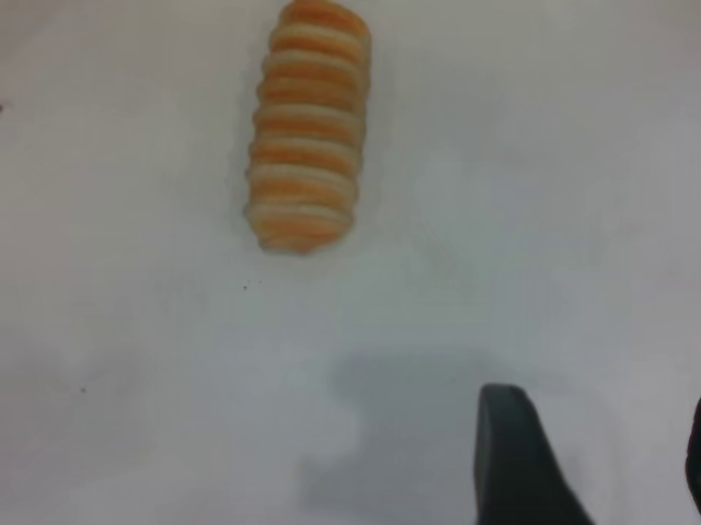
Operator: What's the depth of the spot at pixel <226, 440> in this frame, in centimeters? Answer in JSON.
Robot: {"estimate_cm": 37.1}
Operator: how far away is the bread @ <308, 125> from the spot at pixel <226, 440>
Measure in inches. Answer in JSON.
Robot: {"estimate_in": 7.1}
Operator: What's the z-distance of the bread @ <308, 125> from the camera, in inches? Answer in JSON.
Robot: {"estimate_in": 14.3}
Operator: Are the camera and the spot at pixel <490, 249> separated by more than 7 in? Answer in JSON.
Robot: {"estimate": true}
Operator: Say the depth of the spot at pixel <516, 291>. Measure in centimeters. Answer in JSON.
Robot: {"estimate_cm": 39.7}
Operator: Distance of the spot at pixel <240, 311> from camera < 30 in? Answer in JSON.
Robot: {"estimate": true}
